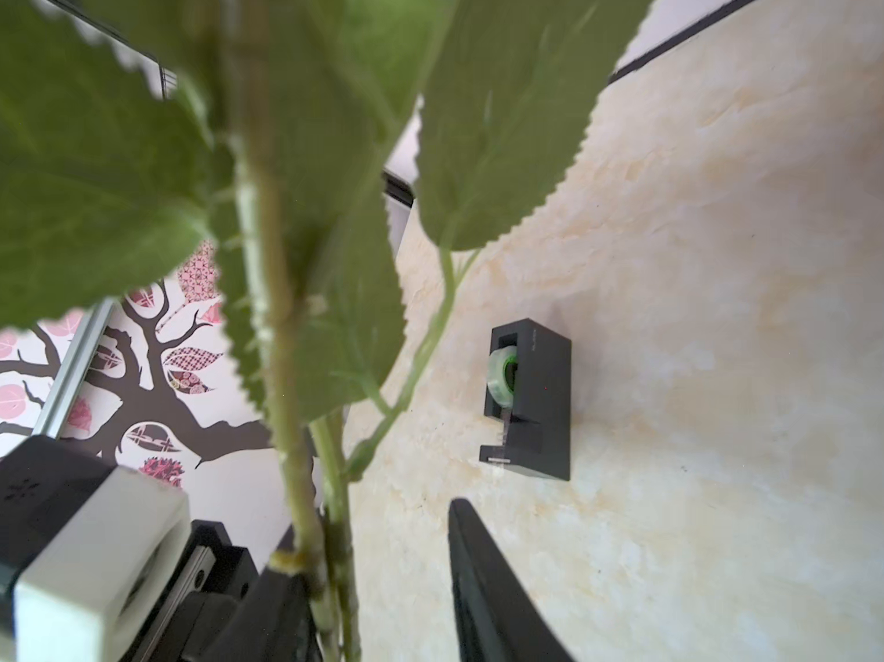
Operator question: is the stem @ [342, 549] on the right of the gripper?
No

